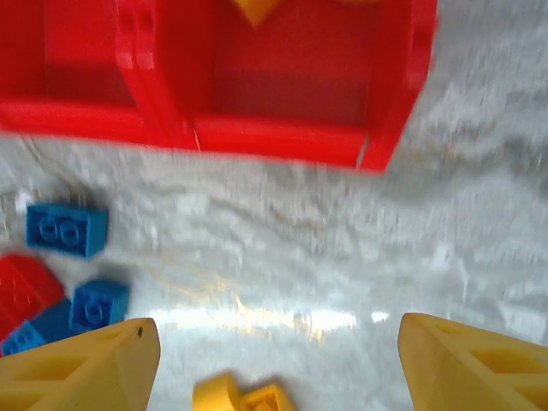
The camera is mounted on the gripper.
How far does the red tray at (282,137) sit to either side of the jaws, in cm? Around 0.3 cm right.
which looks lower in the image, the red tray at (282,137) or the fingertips The fingertips are lower in the image.
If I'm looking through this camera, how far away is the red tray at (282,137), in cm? It's about 17.3 cm away.
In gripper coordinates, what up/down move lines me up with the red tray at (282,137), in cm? Move 3.0 cm up.
